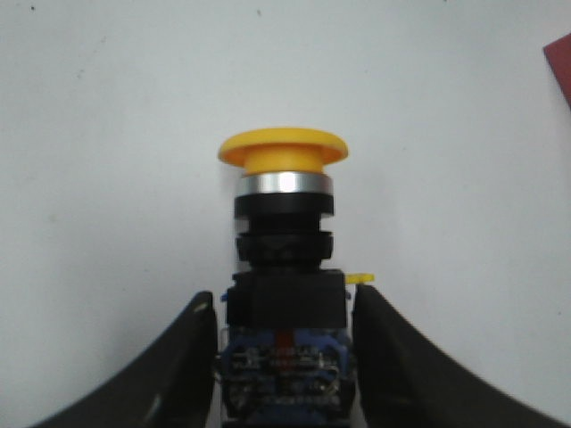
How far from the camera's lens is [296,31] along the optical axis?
15.4cm

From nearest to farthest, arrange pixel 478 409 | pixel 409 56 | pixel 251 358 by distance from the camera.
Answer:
pixel 478 409, pixel 251 358, pixel 409 56

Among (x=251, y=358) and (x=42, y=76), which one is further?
(x=42, y=76)

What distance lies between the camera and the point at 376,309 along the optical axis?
99 millimetres

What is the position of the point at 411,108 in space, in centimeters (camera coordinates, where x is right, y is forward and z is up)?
(4.7, 16.1, 3.5)

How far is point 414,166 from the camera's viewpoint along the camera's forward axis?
0.525 feet

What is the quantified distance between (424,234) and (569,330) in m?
0.070

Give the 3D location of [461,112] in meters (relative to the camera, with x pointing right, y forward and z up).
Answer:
(0.066, 0.164, 0.034)

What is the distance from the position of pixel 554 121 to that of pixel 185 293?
0.498 ft

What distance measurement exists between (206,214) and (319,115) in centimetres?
5.2

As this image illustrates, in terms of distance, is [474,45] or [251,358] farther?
[474,45]

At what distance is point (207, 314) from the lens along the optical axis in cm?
10.0

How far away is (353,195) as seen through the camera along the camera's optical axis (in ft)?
0.510

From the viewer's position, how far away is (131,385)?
0.072m

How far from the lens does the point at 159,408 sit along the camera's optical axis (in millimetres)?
66

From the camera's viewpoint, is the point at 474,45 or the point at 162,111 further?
the point at 474,45

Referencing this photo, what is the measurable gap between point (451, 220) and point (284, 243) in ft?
0.271

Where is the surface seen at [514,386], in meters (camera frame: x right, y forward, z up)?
(0.086, 0.164, -0.068)

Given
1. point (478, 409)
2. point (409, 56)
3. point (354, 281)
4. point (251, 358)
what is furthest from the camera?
point (409, 56)

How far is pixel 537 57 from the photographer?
17.0 centimetres

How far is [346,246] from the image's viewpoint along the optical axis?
154 mm

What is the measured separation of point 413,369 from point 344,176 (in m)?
0.088

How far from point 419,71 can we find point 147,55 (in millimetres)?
96
